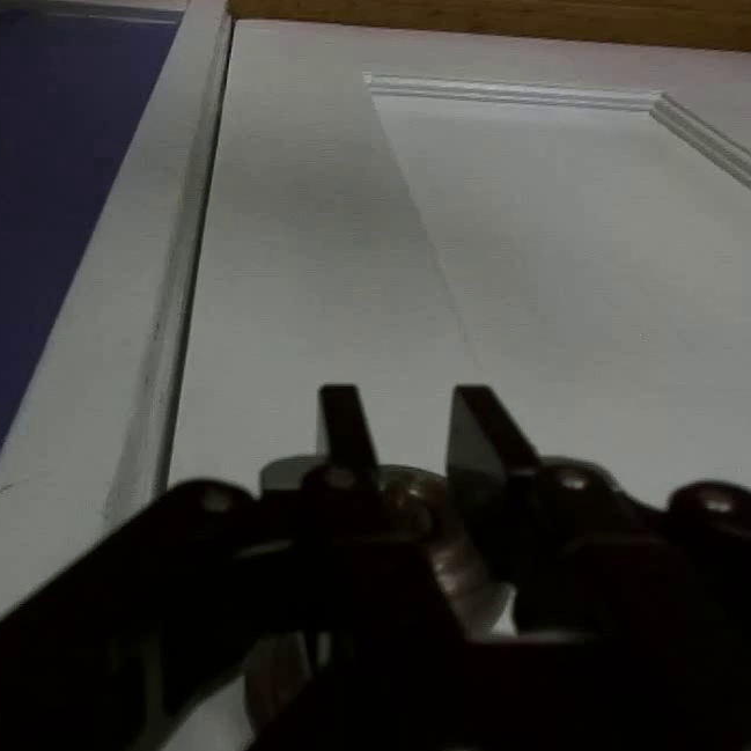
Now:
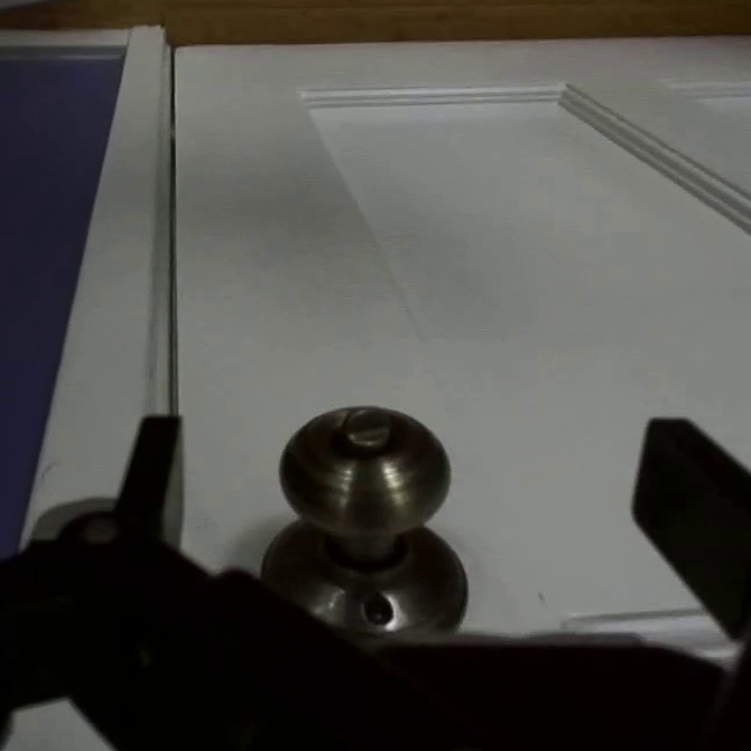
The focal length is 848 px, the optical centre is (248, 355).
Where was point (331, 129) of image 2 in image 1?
[395, 119]
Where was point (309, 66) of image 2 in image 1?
[378, 51]
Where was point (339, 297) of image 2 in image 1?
[383, 312]
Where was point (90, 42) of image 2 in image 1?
[145, 5]
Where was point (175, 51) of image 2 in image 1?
[235, 22]
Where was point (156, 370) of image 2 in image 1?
[155, 382]
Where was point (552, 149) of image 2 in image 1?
[641, 164]
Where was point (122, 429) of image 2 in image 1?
[102, 454]
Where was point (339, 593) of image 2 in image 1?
hidden
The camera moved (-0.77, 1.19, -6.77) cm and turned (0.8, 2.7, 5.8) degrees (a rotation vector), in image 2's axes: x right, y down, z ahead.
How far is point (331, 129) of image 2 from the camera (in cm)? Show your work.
Match in image 1: (395, 119)
Lens distortion: small
Without the rotation = (395, 119) rotated by (-0.8, -2.7, -5.8) degrees = (330, 122)
Parallax in y = 122 − 129 = -7 px, too small to triangulate
Estimated depth ≈ 81.7 cm
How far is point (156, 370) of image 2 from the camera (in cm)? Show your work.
Match in image 1: (155, 382)
Lens distortion: small
Without the rotation = (155, 382) rotated by (-0.8, -2.7, -5.8) degrees = (118, 405)
Parallax in x = 118 − 156 = -38 px
Pixels from centre = 118 − 248 = -130 px
Depth = (focal length × move right − pixels from centre × move ahead) ÷ parallax = (848 × (-0.77) − (-130) × (-6.77)) ÷ (-38) = (-652.96 − 880.1) ÷ (-38) = -1533.06 ÷ (-38) = 40.3 cm
